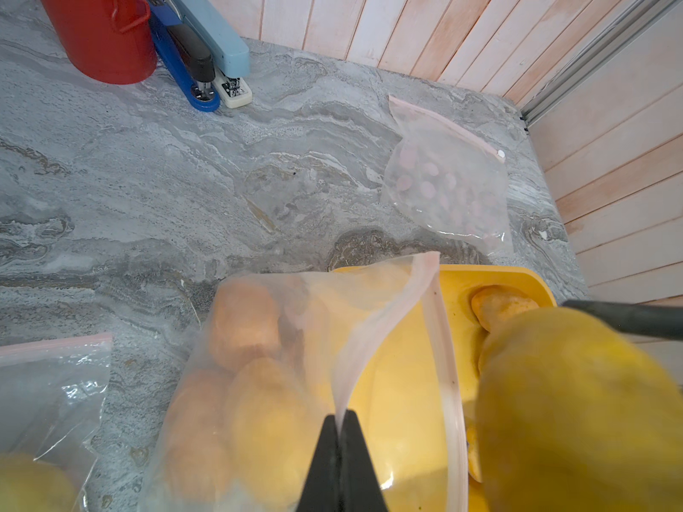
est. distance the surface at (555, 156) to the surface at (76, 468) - 87.6 centimeters.
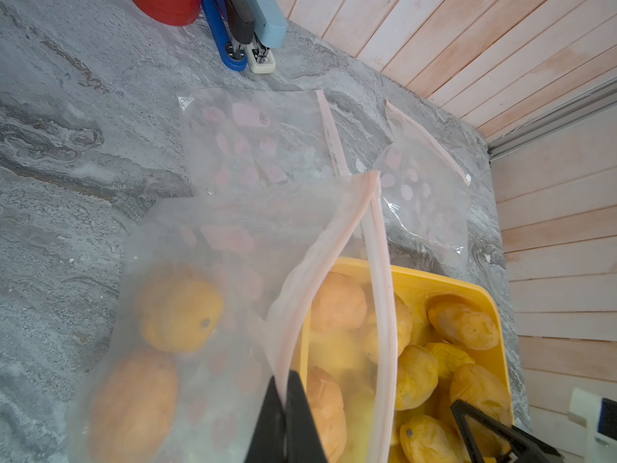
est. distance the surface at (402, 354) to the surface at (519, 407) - 38.3 centimeters.
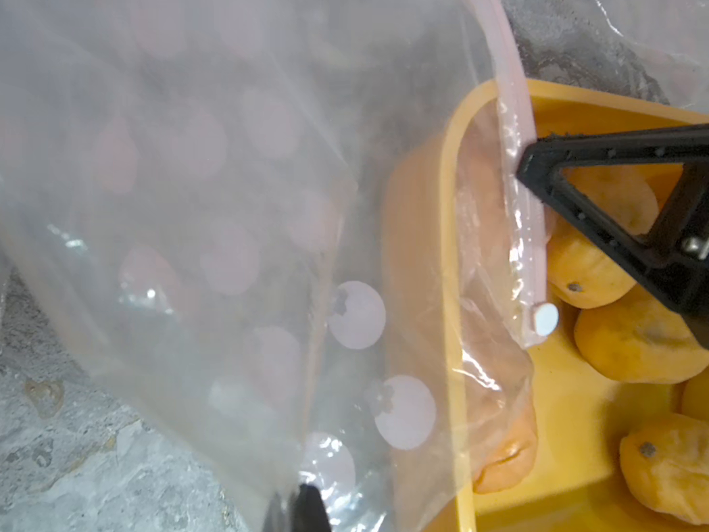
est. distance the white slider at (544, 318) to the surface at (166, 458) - 16.9 centimeters.
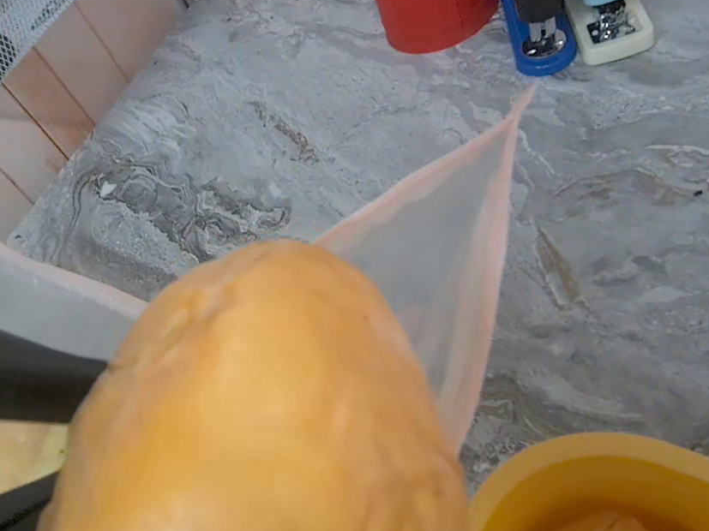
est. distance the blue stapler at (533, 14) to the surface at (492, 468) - 27.1 centimeters.
